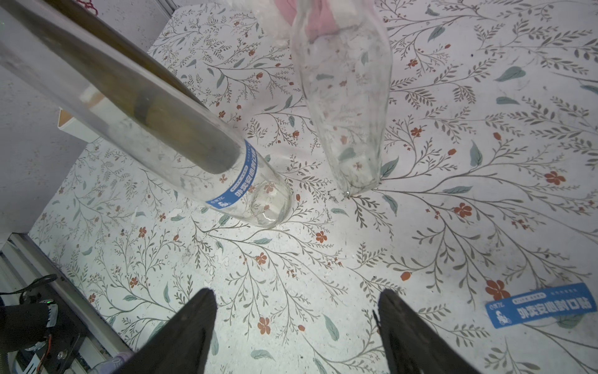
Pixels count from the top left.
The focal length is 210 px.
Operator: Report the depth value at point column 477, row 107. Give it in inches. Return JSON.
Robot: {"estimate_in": 10.6}
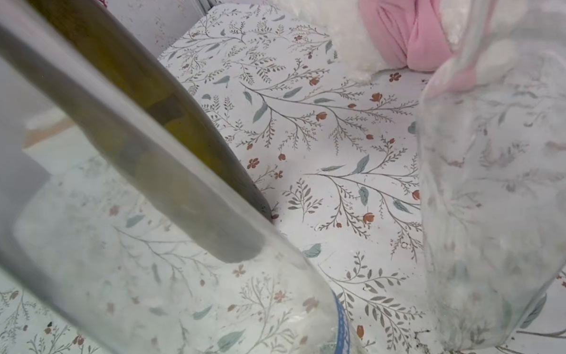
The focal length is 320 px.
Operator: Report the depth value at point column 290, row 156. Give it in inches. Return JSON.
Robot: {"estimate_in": 16.0}
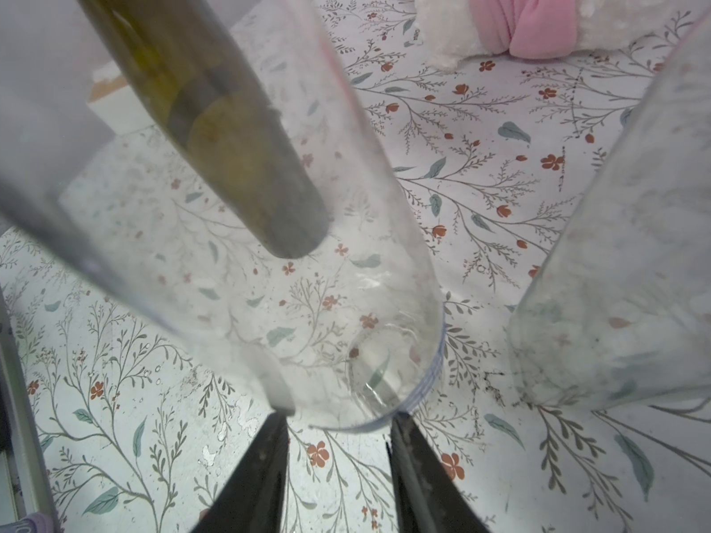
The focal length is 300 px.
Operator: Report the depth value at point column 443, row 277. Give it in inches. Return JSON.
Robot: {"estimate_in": 9.6}
